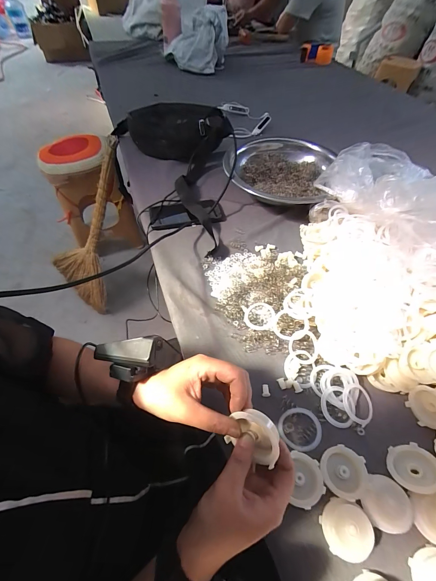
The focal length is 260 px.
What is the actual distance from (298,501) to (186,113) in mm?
876

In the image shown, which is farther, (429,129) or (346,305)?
(429,129)

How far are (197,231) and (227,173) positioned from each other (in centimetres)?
16.1

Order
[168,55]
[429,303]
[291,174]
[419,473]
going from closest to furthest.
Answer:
[419,473] < [429,303] < [291,174] < [168,55]

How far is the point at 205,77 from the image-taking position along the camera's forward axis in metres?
1.294

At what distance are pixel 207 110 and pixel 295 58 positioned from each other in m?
1.231

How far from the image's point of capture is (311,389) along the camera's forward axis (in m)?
0.371

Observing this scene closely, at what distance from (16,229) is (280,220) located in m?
1.859

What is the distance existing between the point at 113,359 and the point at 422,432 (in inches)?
16.20

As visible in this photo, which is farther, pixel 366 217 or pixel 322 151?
pixel 322 151

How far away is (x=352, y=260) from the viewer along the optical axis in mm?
474

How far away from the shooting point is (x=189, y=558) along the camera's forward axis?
0.629ft

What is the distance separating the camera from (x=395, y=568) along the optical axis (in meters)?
0.258

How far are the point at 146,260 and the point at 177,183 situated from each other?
832 millimetres

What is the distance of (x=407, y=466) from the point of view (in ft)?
1.008

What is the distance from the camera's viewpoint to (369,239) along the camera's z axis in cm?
48.0

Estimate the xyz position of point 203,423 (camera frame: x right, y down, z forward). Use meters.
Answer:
(-0.013, 0.123, 0.228)

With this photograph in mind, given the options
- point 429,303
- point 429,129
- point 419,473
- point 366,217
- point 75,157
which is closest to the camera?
point 419,473

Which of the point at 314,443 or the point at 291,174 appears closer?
the point at 314,443

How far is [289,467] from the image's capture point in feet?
0.736

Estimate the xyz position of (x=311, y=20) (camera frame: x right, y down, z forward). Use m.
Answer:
(0.604, -1.728, 1.825)

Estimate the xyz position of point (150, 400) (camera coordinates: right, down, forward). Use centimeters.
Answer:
(-6.7, 11.0, 24.6)

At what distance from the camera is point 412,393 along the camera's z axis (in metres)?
0.363
